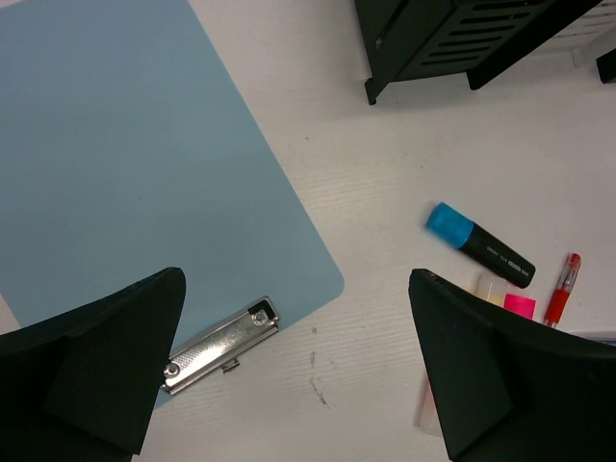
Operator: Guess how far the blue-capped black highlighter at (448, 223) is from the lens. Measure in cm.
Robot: The depth is 30.4 cm.
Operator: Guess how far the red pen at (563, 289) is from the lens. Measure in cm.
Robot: The depth is 33.1 cm.
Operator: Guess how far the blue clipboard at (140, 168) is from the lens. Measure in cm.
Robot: The depth is 28.1 cm.
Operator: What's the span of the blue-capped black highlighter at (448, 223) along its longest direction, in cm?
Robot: Best guess, 10.5 cm.
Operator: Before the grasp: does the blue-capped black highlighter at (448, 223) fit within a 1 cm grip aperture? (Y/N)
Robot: N.
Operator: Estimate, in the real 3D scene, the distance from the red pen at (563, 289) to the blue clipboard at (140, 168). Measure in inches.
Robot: Roughly 14.6 in in a straight line.
